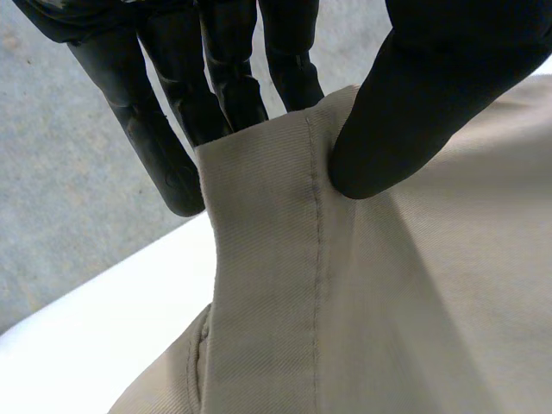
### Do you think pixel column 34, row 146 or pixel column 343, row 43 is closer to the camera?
Pixel column 34, row 146.

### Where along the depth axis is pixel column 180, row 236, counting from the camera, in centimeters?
63.3 centimetres.

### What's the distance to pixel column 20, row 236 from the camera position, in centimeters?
60.0 centimetres.

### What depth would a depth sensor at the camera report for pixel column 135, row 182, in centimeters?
65.6 centimetres.

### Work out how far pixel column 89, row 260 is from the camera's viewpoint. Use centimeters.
64.8 centimetres.

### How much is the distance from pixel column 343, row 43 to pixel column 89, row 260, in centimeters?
71.1 centimetres.

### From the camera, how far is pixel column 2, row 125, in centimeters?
56.4 centimetres.

